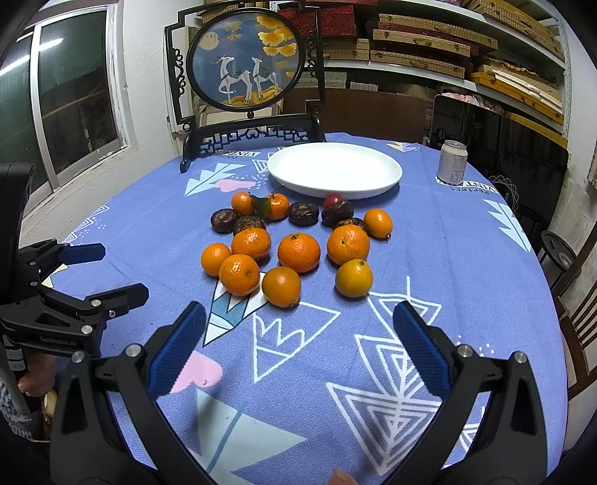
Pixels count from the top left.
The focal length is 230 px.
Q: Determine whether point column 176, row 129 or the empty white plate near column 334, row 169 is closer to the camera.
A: the empty white plate near column 334, row 169
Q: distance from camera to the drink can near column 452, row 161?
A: 384 millimetres
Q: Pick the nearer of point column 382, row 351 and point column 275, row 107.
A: point column 382, row 351
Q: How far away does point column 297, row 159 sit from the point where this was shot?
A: 482 millimetres
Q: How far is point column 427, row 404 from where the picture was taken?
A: 118 millimetres
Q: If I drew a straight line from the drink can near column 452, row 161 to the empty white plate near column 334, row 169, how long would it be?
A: 261 millimetres
